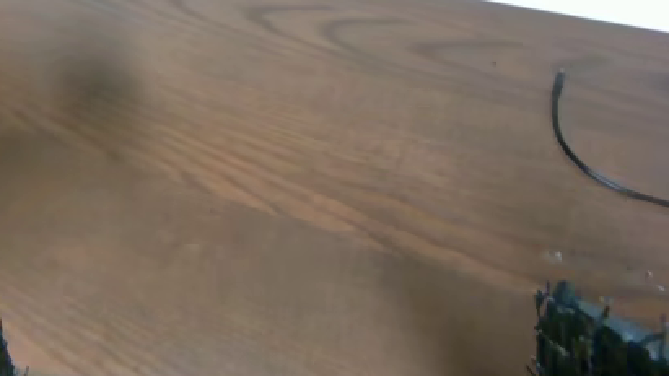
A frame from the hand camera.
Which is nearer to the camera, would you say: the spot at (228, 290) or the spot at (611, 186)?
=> It's the spot at (228, 290).
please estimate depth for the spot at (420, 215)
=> 0.450 m or so.
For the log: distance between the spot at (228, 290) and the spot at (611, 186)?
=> Straight line: 0.325 m.
